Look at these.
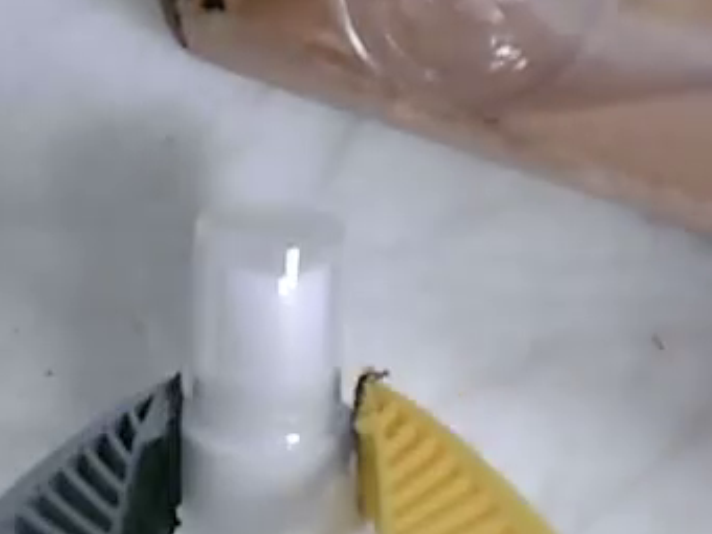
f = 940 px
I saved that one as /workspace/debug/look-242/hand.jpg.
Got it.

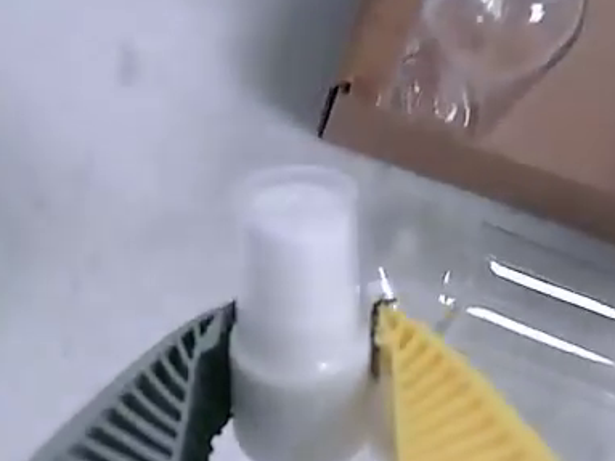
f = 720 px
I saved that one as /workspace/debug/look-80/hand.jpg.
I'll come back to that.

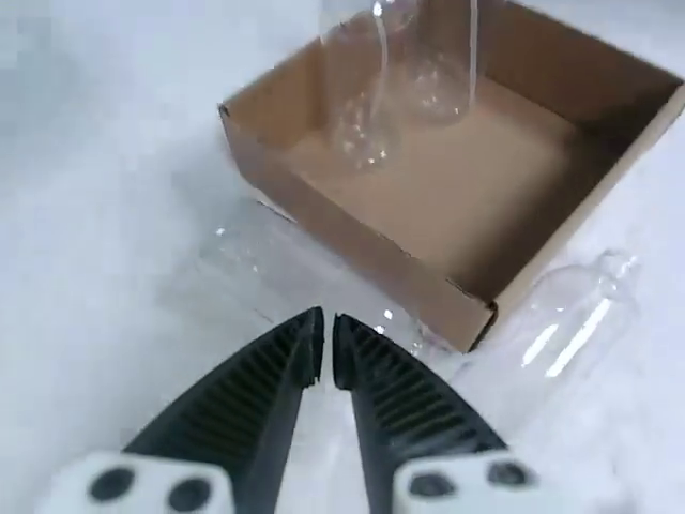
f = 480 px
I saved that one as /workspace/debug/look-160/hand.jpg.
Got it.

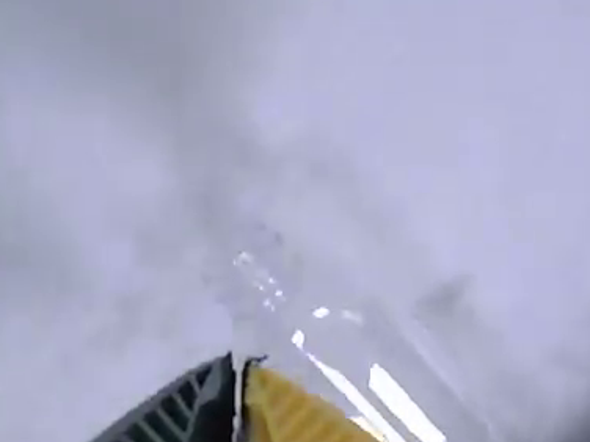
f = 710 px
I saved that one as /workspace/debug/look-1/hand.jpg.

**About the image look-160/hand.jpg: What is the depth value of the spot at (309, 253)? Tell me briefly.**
Maybe 23.6 cm.

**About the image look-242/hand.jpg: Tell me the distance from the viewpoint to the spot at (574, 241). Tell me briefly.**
It's roughly 15.3 cm from the lens.

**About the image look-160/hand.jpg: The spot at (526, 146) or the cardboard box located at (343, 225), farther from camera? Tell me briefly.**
The spot at (526, 146) is the more distant one.

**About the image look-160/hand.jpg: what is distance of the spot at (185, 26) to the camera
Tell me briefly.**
Approximately 32.9 cm.

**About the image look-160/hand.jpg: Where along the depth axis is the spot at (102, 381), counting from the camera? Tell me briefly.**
20.5 cm or so.

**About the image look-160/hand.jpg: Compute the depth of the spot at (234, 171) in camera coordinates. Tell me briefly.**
Close to 26.2 cm.

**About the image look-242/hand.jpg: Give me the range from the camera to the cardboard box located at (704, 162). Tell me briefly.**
The depth is 15.5 cm.

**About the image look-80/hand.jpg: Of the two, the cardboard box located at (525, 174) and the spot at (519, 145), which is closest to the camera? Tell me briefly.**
The cardboard box located at (525, 174), I think.

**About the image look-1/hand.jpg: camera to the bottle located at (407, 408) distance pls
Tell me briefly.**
The camera is 19.0 cm from the bottle located at (407, 408).

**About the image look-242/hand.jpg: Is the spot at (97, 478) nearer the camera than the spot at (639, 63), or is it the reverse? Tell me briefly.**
Should be the spot at (97, 478).

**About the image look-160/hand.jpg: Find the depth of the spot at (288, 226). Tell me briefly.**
Around 24.4 cm.

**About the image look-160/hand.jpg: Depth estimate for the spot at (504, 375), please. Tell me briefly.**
It's roughly 20.5 cm from the lens.

